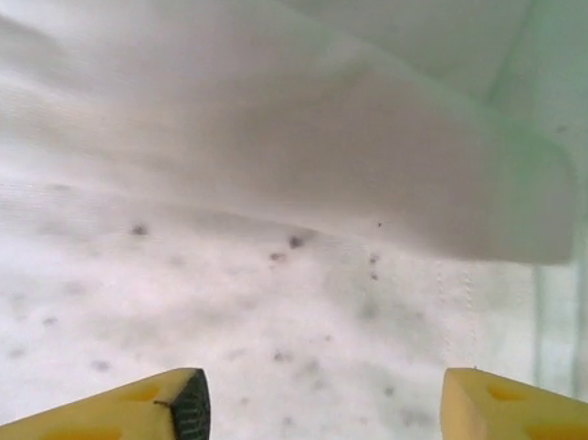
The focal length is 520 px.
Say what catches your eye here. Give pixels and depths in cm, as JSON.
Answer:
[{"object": "speckled white shirt", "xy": [229, 114], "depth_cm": 10.1}]

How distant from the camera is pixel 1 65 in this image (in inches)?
4.04

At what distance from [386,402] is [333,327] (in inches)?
1.06

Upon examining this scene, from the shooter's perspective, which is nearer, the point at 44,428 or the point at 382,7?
the point at 44,428

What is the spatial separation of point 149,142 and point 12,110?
1.13 inches

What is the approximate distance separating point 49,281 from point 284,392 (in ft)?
0.207

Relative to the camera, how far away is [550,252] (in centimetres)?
8.7

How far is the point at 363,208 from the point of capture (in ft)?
0.332

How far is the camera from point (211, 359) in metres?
0.131

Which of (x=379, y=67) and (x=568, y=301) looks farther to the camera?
(x=568, y=301)

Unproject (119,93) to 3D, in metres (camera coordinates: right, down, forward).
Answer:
(-0.034, -0.025, 0.101)

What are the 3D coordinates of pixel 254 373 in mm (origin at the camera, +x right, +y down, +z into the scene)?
(-10, 39, 132)

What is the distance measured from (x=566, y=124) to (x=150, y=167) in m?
0.087

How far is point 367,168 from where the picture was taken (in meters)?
0.097

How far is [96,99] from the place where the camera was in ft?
0.337

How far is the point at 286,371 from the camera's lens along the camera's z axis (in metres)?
0.131

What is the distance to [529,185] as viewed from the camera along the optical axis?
85 mm

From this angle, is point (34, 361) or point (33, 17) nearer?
point (33, 17)
